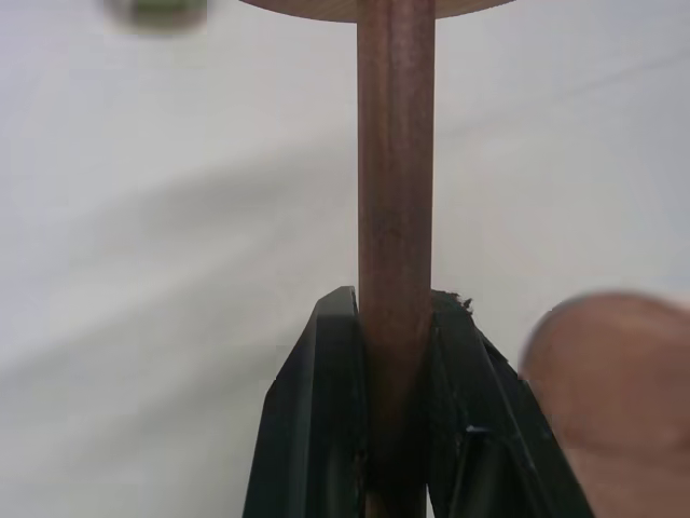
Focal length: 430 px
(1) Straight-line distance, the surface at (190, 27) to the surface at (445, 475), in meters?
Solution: 0.296m
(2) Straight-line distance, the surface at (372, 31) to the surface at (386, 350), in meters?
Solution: 0.051m
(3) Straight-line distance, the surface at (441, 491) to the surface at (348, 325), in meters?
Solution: 0.028m
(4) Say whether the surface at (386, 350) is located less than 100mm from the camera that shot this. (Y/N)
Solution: Y
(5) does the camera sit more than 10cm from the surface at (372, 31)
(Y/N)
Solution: N
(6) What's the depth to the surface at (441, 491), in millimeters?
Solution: 62mm
